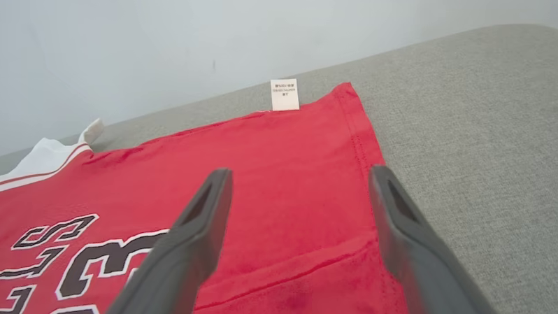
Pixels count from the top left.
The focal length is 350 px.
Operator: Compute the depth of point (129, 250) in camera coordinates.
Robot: Approx. 23.7 cm
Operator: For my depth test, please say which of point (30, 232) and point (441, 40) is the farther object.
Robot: Point (441, 40)
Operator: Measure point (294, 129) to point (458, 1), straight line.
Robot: Approx. 42.4 cm
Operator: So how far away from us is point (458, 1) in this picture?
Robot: Approx. 53.1 cm
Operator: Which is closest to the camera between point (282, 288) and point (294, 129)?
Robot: Point (282, 288)
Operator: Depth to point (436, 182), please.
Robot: Approx. 21.0 cm
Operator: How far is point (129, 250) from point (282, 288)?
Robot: Approx. 12.0 cm
